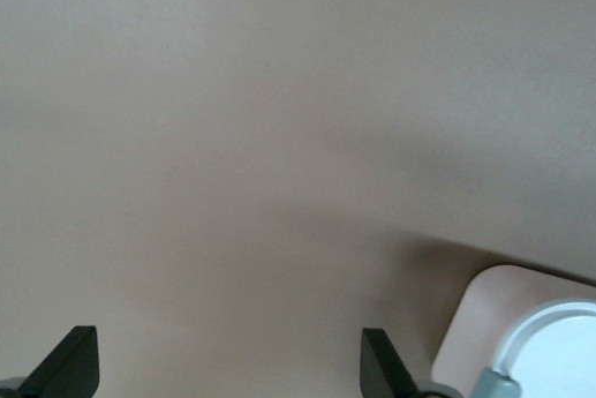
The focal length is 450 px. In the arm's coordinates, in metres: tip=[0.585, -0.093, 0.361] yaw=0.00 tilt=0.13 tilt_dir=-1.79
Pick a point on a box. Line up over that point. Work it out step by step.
Box: at (532, 345)
Going straight down, the gripper lands at: (257, 168)
Error right in the image ≈ 0.248 m
Error up in the image ≈ -0.135 m
Image right, in the arm's axes = (cos(yaw), sin(yaw)) = (cos(0.00), sin(0.00)) = (1.000, 0.000)
Image up, in the arm's axes = (-sin(yaw), cos(yaw)) = (0.000, 1.000)
Move = error right × image right + error up × image up = 0.248 × (1.000, 0.000) + (-0.135) × (0.000, 1.000) = (0.248, -0.135) m
Target = tip + move = (0.585, -0.093) + (0.248, -0.135) = (0.833, -0.228) m
Length of the move = √(0.248² + (-0.135)²) = 0.282 m
Already lined up (within 0.02 m)? 0.282 ≥ 0.02, so no
